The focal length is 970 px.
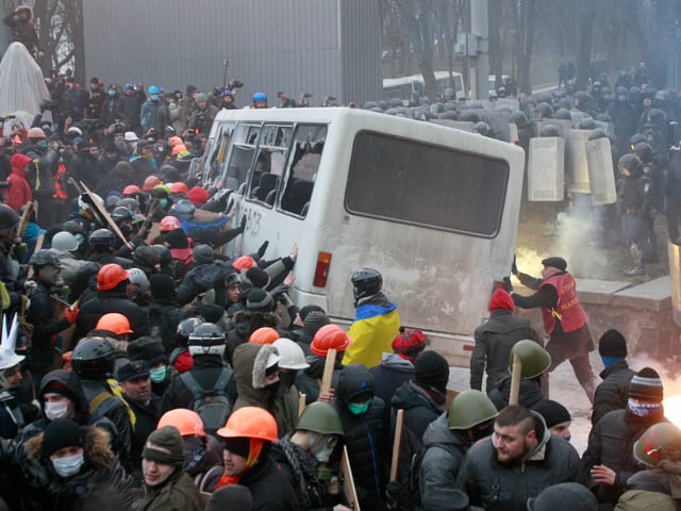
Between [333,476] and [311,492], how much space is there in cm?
29

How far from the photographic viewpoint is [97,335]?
5.80m

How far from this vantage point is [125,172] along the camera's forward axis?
1333 centimetres

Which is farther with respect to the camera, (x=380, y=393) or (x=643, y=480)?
(x=380, y=393)

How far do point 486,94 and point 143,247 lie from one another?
42.5 ft

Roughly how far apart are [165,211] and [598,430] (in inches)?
269

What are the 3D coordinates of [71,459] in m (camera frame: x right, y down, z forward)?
(-1.10, 0.84, 3.97)

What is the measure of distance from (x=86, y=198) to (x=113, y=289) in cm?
263

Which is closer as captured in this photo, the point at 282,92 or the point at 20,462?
the point at 20,462

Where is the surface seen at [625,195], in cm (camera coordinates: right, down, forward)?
(380, -80, 1291)

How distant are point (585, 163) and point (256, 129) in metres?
6.03

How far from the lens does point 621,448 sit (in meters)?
4.87

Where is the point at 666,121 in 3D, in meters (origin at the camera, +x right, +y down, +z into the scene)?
(6.31, -2.58, 18.70)

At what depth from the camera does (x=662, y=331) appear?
10.9 metres

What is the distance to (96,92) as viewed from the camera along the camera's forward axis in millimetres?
18969

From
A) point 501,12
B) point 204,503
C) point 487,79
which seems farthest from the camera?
point 501,12

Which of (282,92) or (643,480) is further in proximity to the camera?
(282,92)

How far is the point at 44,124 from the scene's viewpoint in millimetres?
16609

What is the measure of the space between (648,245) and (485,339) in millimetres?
6695

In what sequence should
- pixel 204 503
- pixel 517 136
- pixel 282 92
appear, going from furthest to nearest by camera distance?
pixel 282 92
pixel 517 136
pixel 204 503

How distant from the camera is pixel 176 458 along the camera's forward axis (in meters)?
3.79

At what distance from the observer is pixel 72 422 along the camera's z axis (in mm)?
4051

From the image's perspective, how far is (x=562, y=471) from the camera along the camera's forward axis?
4.16 m
